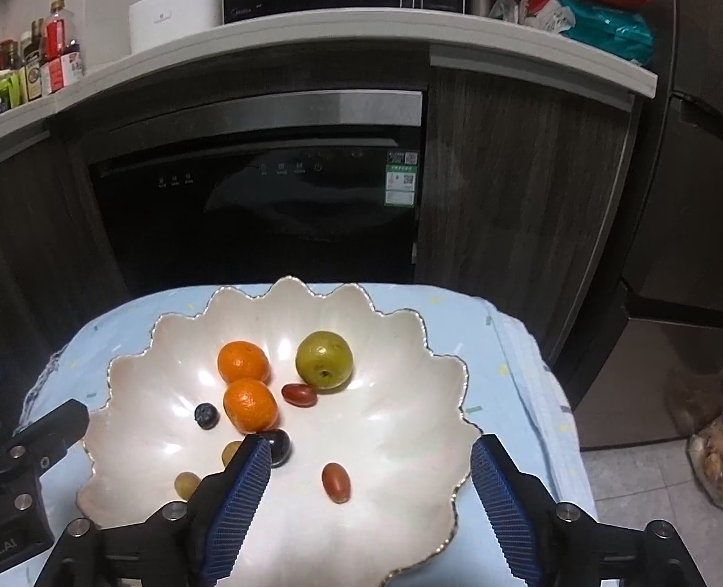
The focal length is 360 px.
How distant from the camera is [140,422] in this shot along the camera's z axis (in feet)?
0.793

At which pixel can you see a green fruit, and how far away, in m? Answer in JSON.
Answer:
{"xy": [324, 360], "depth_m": 0.279}

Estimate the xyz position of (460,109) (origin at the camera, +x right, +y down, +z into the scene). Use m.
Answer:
(0.132, -0.257, 0.434)

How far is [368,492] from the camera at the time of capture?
22.2cm

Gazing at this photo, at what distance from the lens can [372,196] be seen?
1.720ft

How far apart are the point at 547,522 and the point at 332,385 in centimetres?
23.7

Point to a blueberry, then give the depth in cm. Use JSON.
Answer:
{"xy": [205, 415], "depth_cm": 26.5}

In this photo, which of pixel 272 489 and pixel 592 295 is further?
pixel 592 295

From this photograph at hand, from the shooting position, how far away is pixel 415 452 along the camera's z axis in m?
0.235

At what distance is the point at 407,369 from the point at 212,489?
217 mm

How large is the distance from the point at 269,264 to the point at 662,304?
68.1 centimetres

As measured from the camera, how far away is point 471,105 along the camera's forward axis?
1.406ft

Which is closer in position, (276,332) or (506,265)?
(276,332)

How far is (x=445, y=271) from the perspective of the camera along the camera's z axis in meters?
0.590

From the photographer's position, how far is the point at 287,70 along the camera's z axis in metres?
0.417

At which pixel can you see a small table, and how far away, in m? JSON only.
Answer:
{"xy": [529, 382], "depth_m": 0.303}

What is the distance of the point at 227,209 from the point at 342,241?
0.197 meters

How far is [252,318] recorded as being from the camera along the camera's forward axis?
32.5cm

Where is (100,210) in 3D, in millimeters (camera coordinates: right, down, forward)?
(-500, -179, 549)

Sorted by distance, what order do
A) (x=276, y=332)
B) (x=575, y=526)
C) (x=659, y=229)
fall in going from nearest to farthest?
1. (x=575, y=526)
2. (x=276, y=332)
3. (x=659, y=229)

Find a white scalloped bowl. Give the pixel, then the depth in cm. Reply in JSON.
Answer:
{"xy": [395, 382], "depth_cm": 28.3}
